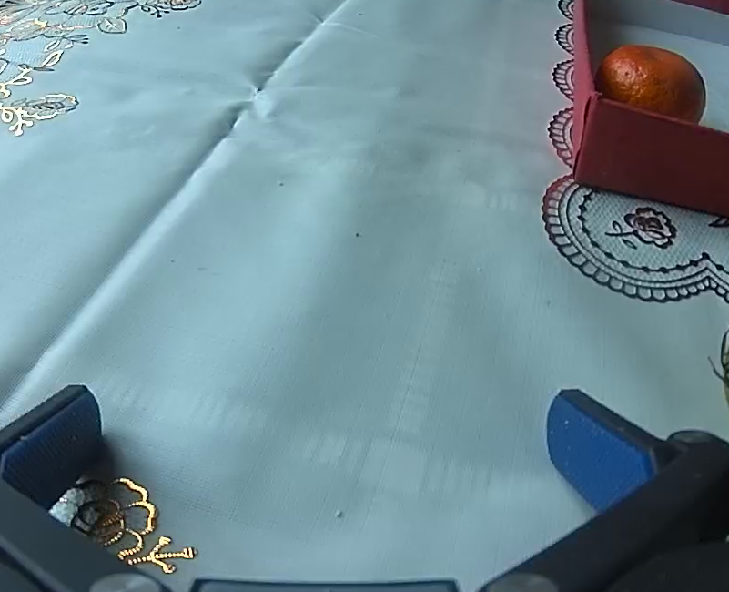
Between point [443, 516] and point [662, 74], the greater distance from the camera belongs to point [662, 74].
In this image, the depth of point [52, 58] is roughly 29 centimetres.
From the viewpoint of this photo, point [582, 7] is 27 centimetres away.
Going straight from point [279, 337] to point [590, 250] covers 10 centimetres.
